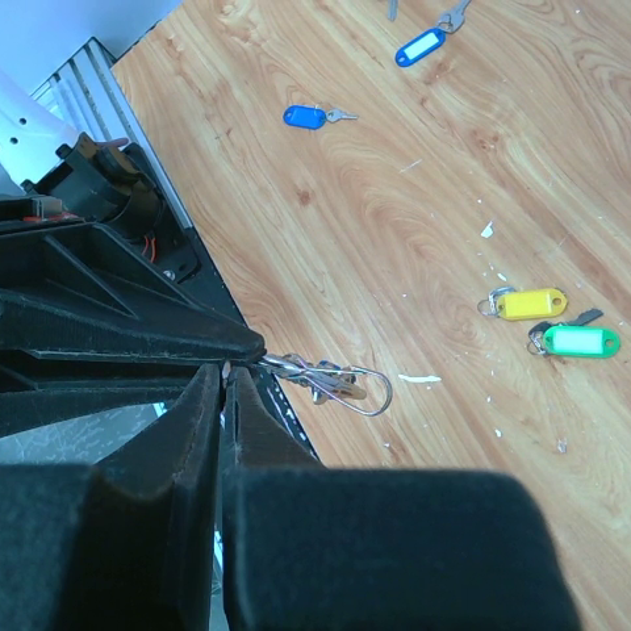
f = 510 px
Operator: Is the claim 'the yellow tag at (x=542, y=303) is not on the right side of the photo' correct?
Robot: no
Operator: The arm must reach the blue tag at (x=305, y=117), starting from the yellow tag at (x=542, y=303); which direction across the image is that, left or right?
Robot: left
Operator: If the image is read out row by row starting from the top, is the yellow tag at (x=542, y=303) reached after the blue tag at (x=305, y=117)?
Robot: yes
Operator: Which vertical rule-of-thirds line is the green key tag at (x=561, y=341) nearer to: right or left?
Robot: right
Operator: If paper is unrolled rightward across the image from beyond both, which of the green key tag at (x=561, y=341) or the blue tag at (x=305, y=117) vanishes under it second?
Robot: the green key tag
